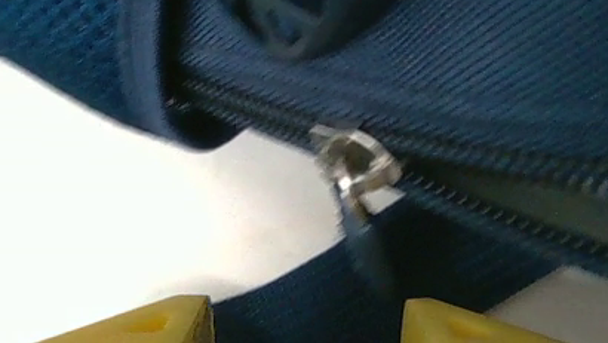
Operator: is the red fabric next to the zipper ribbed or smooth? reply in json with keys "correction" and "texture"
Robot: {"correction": "the fabric next to the zipper is dark blue, not red", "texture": "ribbed"}
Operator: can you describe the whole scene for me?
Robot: a dark blue fabric item, which looks like a bag, fills most of the view, with a zipper running diagonally across it and a silver slider near the middle. the zipper is open on the right side, and a bright white surface shows on the left. two yellow gripper fingers poke in at the bottom edge.
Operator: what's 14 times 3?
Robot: 14 times 3 is 42.
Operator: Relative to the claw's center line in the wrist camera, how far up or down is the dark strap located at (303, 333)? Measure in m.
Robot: Down: 0.012 meters
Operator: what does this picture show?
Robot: a close-up of a partly open zipper on dark blue fabric, with a robot gripper's yellow fingers at the bottom.
